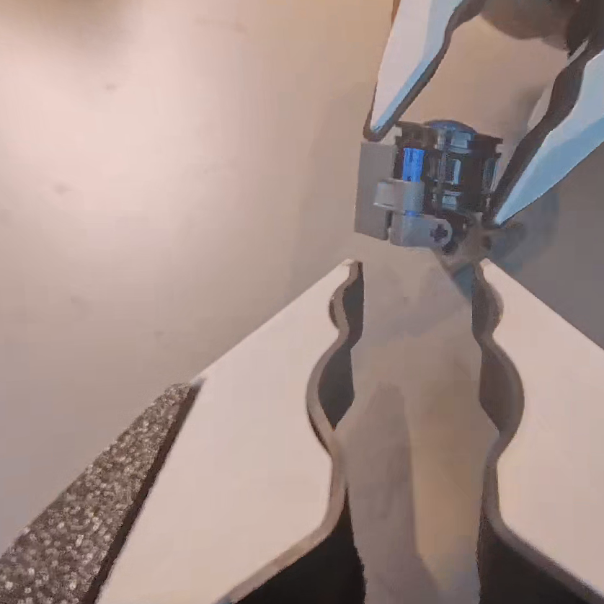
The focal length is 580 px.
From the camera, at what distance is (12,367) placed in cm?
18.6

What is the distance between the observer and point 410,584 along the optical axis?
0.154 metres

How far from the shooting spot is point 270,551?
0.228 feet

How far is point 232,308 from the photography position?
201 mm

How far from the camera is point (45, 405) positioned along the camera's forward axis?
180mm
